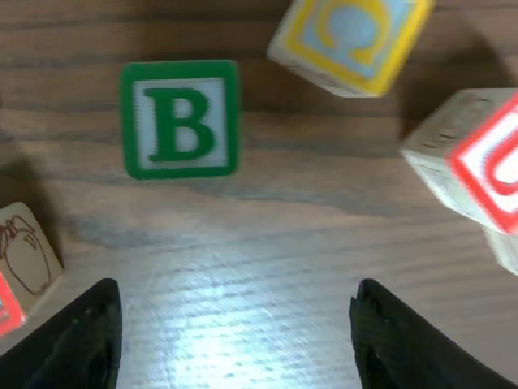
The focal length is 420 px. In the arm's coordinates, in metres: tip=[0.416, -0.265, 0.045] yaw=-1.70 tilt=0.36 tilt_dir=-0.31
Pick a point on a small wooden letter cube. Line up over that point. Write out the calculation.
Small wooden letter cube: at (355, 17)
Spot straight below the gripper: (220, 239)
Gap right in the picture ≈ 0.033 m
Gap up in the picture ≈ 0.068 m
Picture right, in the arm's axes = (cos(yaw), sin(yaw)) = (cos(-1.70), sin(-1.70)) = (-0.129, -0.992)
Picture up, in the arm's axes = (-sin(yaw), cos(yaw)) = (0.992, -0.129)
Move = gap right · picture right + gap up · picture up = 0.033 · (-0.129, -0.992) + 0.068 · (0.992, -0.129) = (0.063, -0.042) m
Target = tip + move = (0.416, -0.265) + (0.063, -0.042) = (0.479, -0.307) m
Length of the move = √(0.063² + (-0.042)²) = 0.076 m
Lined up already (within 0.02 m)? 0.076 ≥ 0.02, so no
